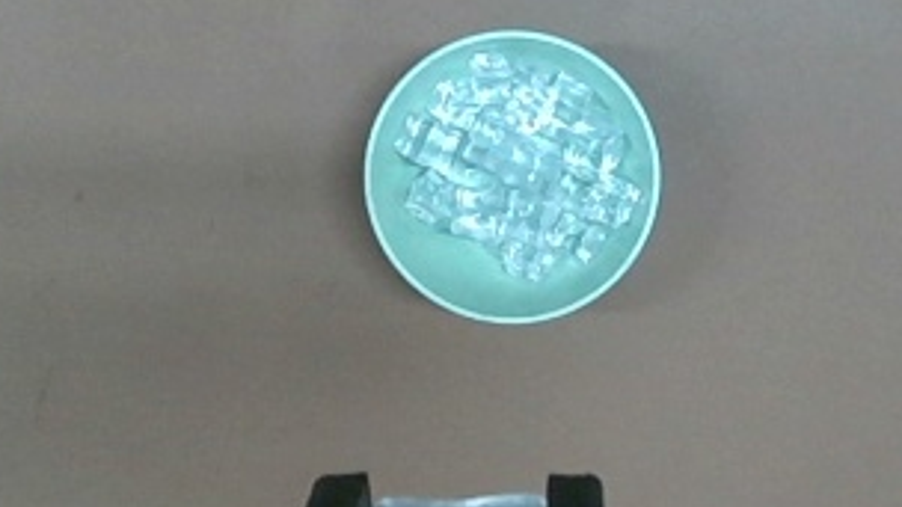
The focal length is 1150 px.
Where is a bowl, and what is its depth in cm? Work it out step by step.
Location: (419, 262)
Edges: (363, 177), (660, 177)
Apparent size = 660 - 363 = 297 px
True size ≈ 13.8 cm
Depth = focal length * true size / apparent size = 1150 * 13.8 / 297 = 53.4 cm
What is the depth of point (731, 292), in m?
0.580
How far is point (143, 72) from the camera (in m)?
0.570
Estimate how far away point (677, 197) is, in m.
0.576
